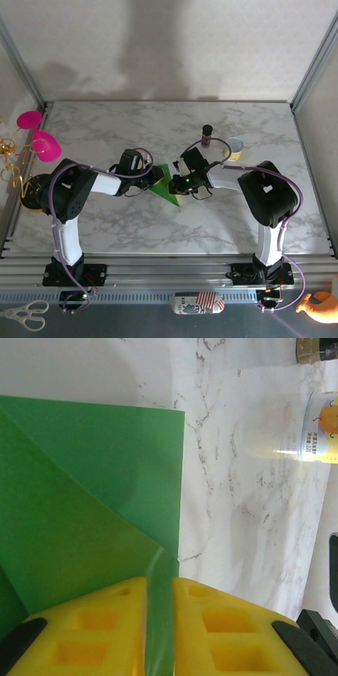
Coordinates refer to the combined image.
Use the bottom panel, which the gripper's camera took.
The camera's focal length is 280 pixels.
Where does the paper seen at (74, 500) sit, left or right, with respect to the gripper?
The paper seen at (74, 500)? left.
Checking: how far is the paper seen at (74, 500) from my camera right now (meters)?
Close to 0.070 m.
